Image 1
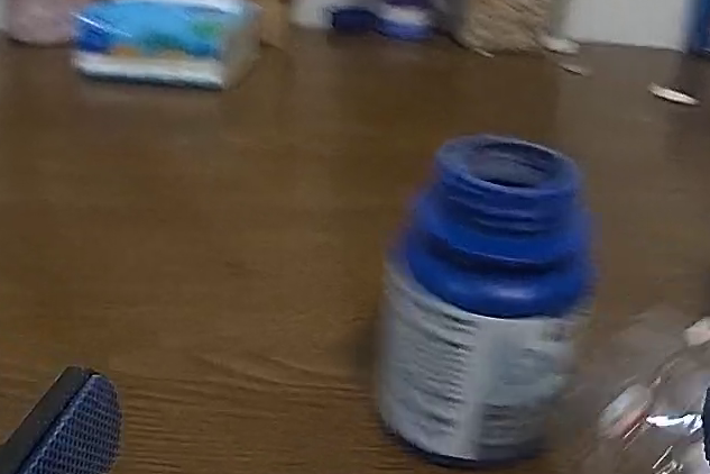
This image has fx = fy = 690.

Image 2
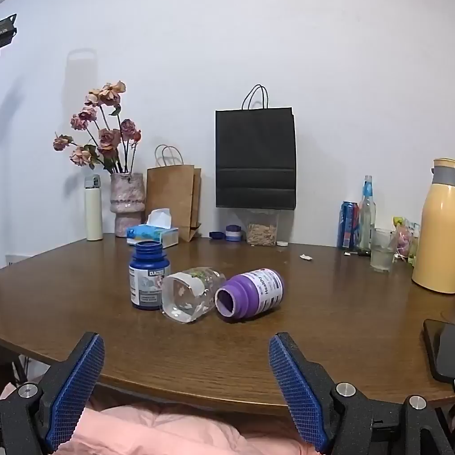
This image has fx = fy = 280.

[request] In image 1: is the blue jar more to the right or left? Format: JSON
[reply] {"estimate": "right"}
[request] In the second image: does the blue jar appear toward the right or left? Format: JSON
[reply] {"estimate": "left"}
